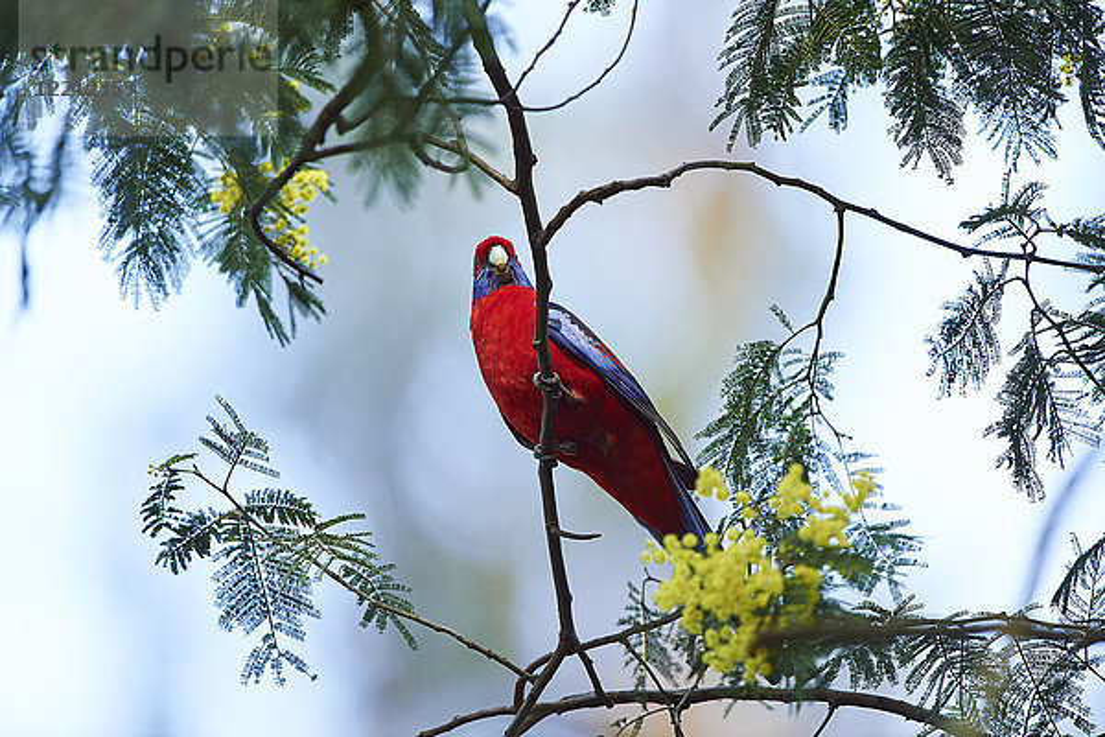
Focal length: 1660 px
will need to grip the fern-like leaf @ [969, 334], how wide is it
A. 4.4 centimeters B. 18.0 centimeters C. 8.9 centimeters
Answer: A
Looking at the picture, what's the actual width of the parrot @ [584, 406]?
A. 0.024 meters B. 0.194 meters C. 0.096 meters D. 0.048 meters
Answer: C
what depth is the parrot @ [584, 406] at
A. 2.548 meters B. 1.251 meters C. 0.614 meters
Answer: B
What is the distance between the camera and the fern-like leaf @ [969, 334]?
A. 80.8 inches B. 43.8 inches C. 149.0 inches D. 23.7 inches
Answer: B
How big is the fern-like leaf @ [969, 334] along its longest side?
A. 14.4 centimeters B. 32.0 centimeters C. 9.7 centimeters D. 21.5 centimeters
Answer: C
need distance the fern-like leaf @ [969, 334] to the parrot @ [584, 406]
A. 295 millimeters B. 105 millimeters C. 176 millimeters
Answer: A
